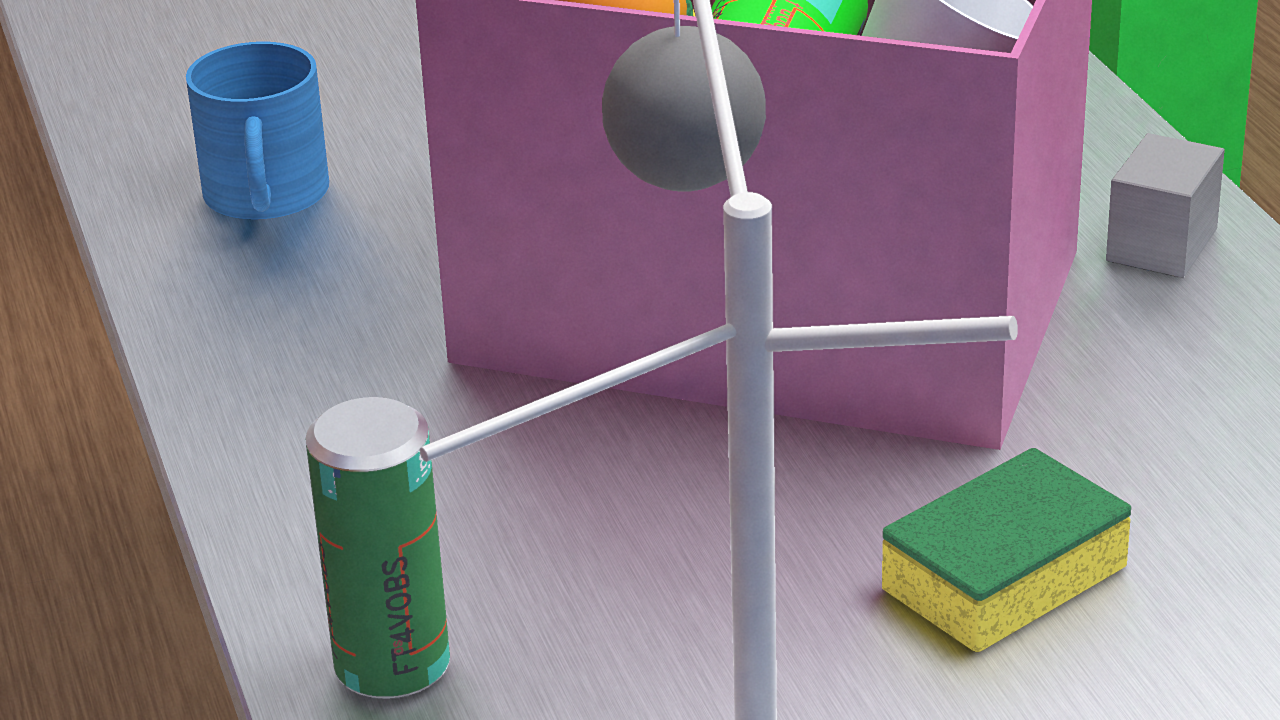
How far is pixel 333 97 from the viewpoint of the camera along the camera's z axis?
1720 mm

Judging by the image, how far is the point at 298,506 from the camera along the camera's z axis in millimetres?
1356

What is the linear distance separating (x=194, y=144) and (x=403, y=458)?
56.9 centimetres

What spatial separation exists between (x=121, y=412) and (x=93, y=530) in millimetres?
186

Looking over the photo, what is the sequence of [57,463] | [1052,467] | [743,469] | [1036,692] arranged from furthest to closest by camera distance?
[57,463], [1052,467], [1036,692], [743,469]

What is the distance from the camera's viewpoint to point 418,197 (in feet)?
5.282

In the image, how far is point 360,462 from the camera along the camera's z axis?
3.793 ft

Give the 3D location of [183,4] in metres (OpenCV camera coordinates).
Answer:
(-0.308, -0.240, 1.840)

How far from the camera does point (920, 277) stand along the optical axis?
4.381 feet

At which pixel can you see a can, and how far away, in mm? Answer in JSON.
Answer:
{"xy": [379, 547], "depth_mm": 1178}

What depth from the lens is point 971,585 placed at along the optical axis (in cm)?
122.6

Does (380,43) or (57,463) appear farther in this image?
(57,463)

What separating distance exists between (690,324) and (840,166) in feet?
0.427

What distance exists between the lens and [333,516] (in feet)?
3.855

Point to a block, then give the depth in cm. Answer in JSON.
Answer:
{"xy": [1164, 205], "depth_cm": 148.6}

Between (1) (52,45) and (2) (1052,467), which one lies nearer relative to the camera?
(2) (1052,467)

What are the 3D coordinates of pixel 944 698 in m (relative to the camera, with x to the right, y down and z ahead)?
(0.136, 0.151, 1.217)

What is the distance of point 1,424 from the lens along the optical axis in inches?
101.20

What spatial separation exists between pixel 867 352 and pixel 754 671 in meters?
0.367
